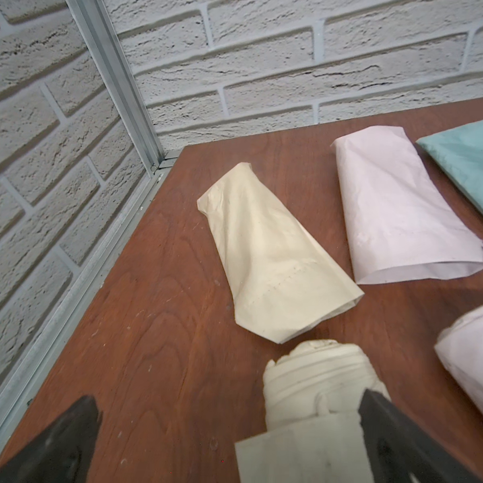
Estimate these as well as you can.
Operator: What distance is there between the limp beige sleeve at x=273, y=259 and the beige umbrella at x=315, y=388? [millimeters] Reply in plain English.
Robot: Taking depth into account, the limp beige sleeve at x=273, y=259 and the beige umbrella at x=315, y=388 are 96 millimeters apart.
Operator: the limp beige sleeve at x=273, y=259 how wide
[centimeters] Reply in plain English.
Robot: For the limp beige sleeve at x=273, y=259, the width is 7.8 centimeters.
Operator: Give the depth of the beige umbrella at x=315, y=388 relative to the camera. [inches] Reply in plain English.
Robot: In camera coordinates, the beige umbrella at x=315, y=388 has a depth of 5.1 inches.
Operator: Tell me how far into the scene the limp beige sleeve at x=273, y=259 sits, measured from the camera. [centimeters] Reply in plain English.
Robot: From the viewpoint of this photo, the limp beige sleeve at x=273, y=259 is 20.7 centimeters away.
